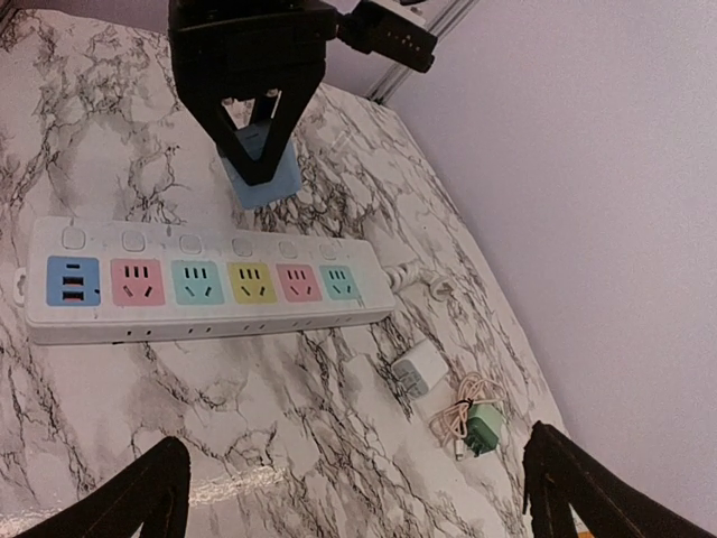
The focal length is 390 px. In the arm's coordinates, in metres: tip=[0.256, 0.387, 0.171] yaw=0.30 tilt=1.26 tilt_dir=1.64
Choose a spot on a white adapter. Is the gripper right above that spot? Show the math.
White adapter: at (421, 367)
Going straight down, the gripper lands at: (196, 501)
Gap right in the picture ≈ 0.172 m
Gap up in the picture ≈ 0.134 m
Picture right, in the arm's axes = (cos(yaw), sin(yaw)) = (cos(0.30), sin(0.30)) = (0.955, 0.296)
Picture up, in the arm's axes = (-sin(yaw), cos(yaw)) = (-0.296, 0.955)
Move = gap right * picture right + gap up * picture up = 0.172 * (0.955, 0.296) + 0.134 * (-0.296, 0.955) = (0.125, 0.179) m
Goal = tip + move = (0.256, 0.387) + (0.125, 0.179) = (0.381, 0.566) m
Length of the move = sqrt(0.125^2 + 0.179^2) = 0.218 m
Lined up (within 0.02 m)? 0.218 >= 0.02, so no
